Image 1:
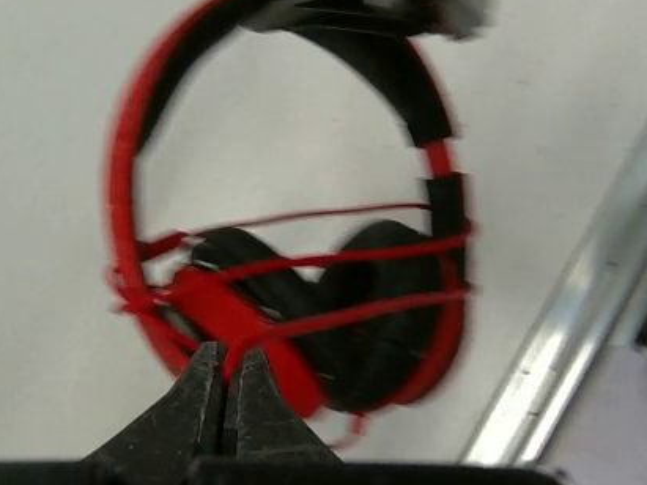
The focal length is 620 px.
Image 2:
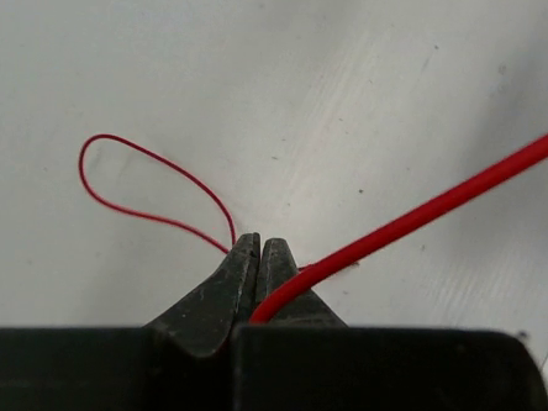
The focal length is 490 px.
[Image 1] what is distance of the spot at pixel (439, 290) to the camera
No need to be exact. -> 287 mm
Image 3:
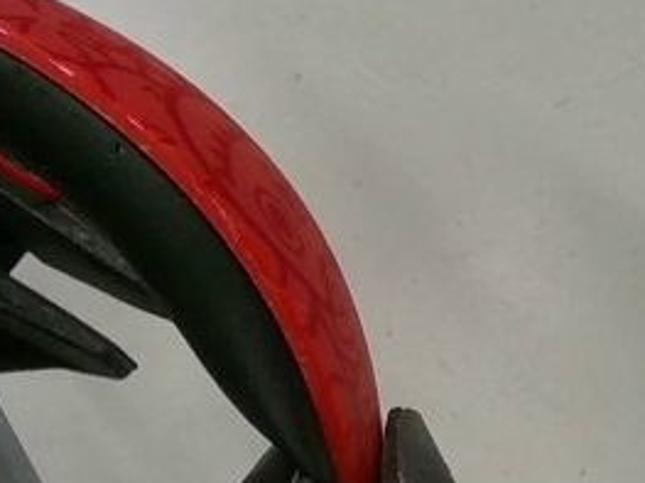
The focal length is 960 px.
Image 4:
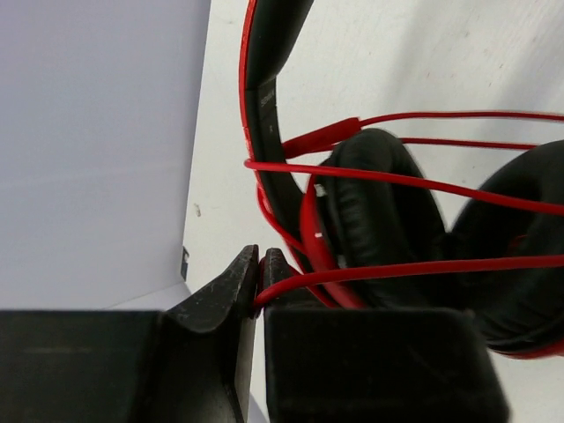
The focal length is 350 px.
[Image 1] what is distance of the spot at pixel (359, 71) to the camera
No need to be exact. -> 302 mm
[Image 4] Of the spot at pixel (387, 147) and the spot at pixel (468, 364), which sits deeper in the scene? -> the spot at pixel (387, 147)
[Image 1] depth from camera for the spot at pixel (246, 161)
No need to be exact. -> 451 mm
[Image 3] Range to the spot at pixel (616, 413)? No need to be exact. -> 418 mm
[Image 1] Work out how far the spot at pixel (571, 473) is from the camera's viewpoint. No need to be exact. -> 396 mm
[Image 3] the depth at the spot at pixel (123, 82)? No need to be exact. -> 118 mm
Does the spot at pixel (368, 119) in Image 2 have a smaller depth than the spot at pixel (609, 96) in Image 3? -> yes
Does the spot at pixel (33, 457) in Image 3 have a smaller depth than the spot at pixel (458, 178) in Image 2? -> no
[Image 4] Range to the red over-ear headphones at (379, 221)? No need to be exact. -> 132 mm
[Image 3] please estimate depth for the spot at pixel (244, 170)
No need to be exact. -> 121 mm
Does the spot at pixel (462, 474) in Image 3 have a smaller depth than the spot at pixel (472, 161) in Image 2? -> no
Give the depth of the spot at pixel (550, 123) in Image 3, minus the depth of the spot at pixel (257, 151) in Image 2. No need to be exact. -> 155 mm
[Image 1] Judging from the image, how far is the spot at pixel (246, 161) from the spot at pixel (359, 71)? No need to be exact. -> 168 mm
